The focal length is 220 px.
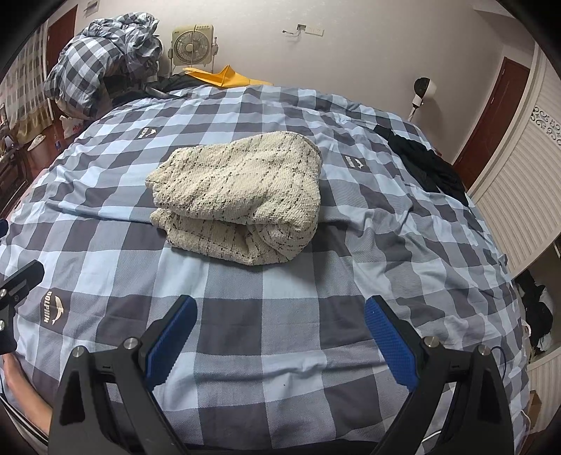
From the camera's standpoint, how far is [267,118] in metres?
0.567

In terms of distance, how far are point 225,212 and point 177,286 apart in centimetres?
10.9

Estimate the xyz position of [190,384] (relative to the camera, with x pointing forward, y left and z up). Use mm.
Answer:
(171, 97, -155)

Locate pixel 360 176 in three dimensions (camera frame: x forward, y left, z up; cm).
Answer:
(45.7, -18.1, 13.9)

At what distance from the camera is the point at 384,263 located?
1.061 ft

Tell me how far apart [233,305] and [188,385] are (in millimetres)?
110

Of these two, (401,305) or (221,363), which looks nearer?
(221,363)

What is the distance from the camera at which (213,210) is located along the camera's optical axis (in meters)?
0.226

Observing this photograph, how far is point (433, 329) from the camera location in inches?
9.40

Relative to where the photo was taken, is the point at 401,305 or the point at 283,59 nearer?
the point at 401,305

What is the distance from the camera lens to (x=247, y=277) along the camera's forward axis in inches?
10.38

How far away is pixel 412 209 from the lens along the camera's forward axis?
1.411 feet

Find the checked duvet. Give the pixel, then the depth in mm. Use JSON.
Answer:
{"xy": [281, 336], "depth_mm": 226}

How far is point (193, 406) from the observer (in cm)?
15.7

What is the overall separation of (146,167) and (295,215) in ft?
1.160

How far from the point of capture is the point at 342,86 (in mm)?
1612

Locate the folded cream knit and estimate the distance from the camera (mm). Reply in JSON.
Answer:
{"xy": [238, 200], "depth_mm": 218}

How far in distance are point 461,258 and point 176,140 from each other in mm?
742

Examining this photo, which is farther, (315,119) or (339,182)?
(315,119)
